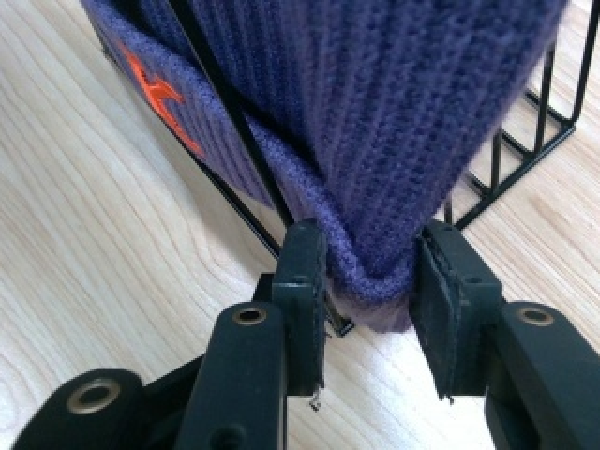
Find the distance between the spot at pixel column 555, row 79 and the camera. Answer: 209 mm
Distance from the spot at pixel column 555, row 79 to the spot at pixel column 83, row 246? Answer: 250 mm
The spot at pixel column 102, row 111 is less than 400 mm from camera, true? True or false? Answer: true
Does the spot at pixel column 426, row 428 or the spot at pixel column 201, row 225 sit farther from the camera? Answer: the spot at pixel column 201, row 225
Estimate depth: the spot at pixel column 83, row 246. Answer: 185 mm
what is distance of the spot at pixel column 45, row 353 to the camera Answer: 169 mm
